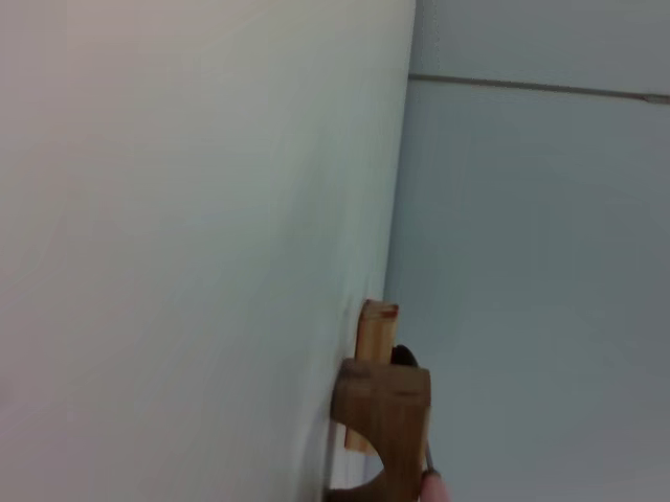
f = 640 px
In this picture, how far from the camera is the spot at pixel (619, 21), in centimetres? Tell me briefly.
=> Looking through the camera, the spot at pixel (619, 21) is about 42 cm away.
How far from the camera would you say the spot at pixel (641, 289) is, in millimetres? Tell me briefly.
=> The estimated depth of the spot at pixel (641, 289) from the camera is 472 mm.
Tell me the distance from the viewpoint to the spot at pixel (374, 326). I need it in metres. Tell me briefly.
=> The spot at pixel (374, 326) appears at a camera distance of 0.26 m.
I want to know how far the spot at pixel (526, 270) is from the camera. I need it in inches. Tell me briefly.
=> The spot at pixel (526, 270) is at a depth of 19 in.
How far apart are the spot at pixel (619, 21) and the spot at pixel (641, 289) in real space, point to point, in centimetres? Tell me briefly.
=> The distance from the spot at pixel (619, 21) to the spot at pixel (641, 289) is 19 cm.
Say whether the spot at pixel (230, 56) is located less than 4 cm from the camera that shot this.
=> no
